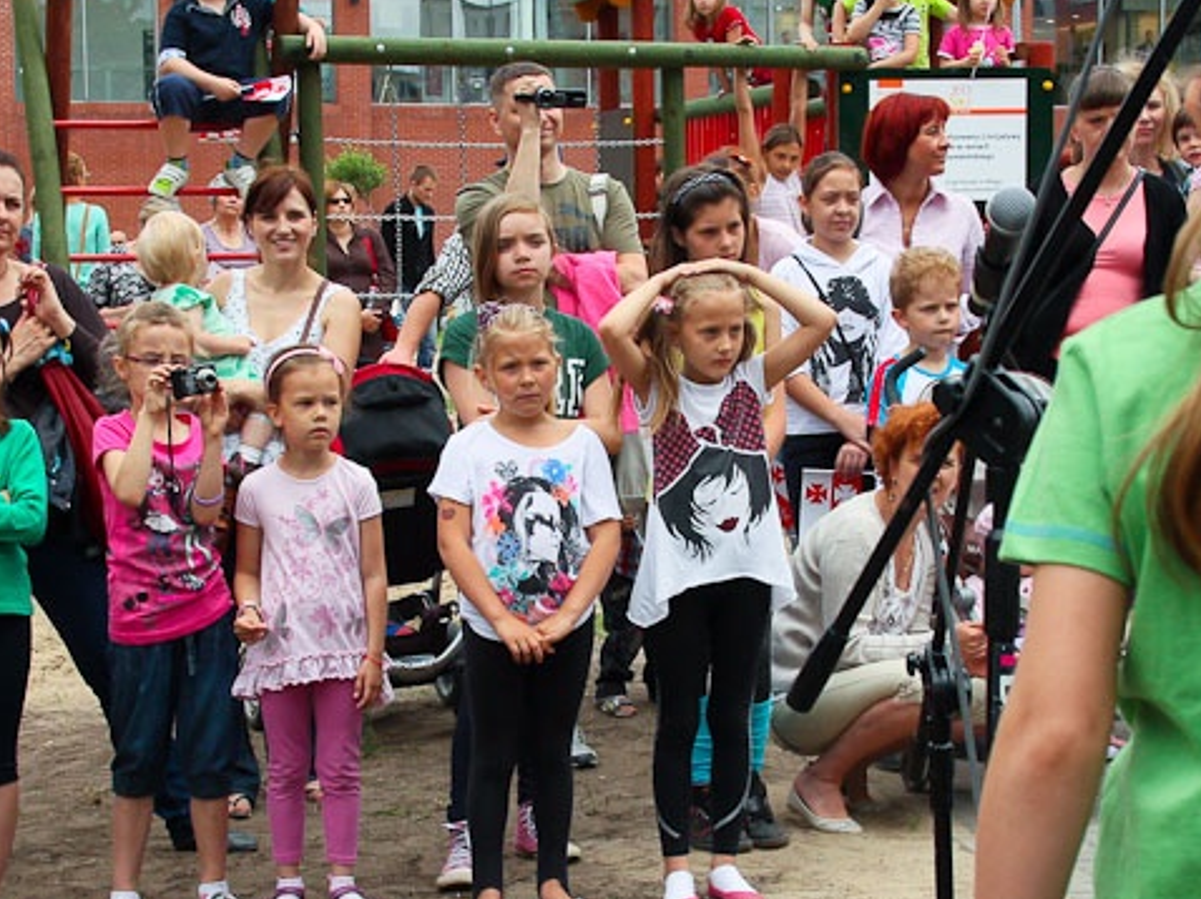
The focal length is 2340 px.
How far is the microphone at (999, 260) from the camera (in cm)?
293.6
